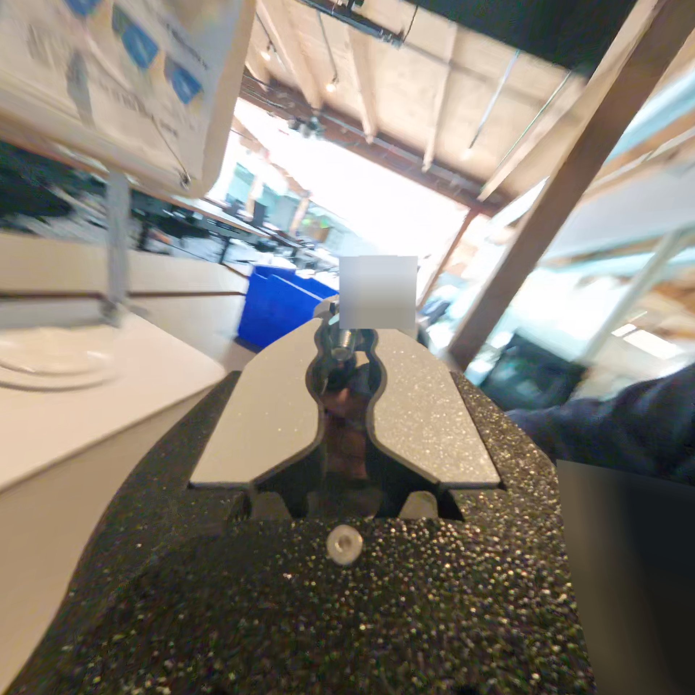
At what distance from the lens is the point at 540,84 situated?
9.915 feet

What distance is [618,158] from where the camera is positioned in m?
3.320

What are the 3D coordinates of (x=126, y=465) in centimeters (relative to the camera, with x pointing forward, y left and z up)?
(17.3, 13.2, -7.0)

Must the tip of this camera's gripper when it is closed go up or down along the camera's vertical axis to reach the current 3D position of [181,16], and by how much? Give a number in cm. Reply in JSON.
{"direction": "up", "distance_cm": 24.6}

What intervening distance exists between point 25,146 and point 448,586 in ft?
6.144

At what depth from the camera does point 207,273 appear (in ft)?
2.100

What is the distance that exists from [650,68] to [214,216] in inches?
105.21

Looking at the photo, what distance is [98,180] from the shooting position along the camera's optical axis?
152.4 centimetres

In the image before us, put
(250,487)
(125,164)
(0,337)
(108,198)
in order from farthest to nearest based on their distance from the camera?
1. (108,198)
2. (125,164)
3. (0,337)
4. (250,487)

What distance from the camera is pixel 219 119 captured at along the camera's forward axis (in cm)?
29.8

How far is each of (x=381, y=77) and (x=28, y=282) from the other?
5546 millimetres

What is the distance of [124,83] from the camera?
20.9 centimetres

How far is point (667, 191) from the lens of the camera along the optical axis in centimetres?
271.9

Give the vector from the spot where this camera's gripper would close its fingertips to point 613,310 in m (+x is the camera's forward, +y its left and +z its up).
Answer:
(2.522, -2.433, 0.328)

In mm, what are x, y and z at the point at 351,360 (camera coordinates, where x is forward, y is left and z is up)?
(223, -3, -10)

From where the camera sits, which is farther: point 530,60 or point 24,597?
point 530,60

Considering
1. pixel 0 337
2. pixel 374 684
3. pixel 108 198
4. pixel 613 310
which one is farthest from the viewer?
pixel 613 310

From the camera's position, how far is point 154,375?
9.88 inches

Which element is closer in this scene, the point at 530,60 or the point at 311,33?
the point at 530,60

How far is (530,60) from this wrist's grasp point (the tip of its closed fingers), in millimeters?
4257

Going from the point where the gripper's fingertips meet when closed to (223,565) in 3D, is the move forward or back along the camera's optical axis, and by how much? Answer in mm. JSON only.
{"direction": "back", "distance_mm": 96}

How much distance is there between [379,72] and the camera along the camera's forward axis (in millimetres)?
4137

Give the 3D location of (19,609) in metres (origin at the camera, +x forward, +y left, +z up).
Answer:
(0.107, 0.120, -0.096)

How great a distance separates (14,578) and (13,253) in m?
0.380

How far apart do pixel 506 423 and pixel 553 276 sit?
5.068m

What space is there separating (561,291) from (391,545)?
4.731 m

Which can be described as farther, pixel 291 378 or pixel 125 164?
pixel 125 164
